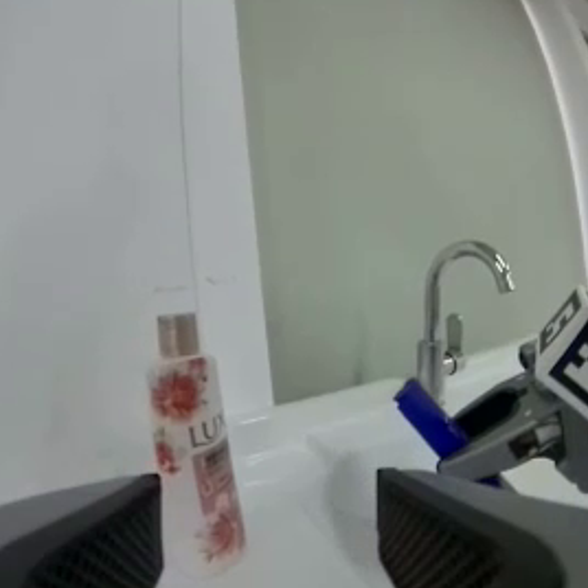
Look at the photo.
[request] Jaw opening for the pink bottle? A rough figure will do.
[reply] 6 cm
